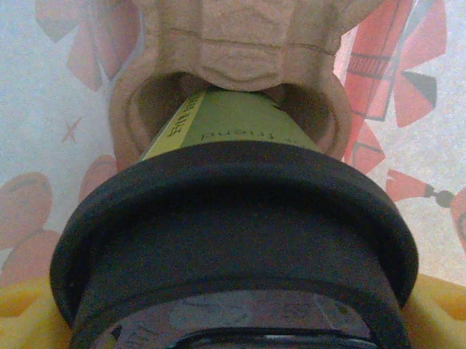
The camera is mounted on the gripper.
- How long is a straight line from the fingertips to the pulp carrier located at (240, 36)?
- Roughly 8.8 centimeters.
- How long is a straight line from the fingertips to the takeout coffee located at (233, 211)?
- Roughly 4.7 centimeters.
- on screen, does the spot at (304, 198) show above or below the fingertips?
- Above.
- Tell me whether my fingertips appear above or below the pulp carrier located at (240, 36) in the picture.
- Below.
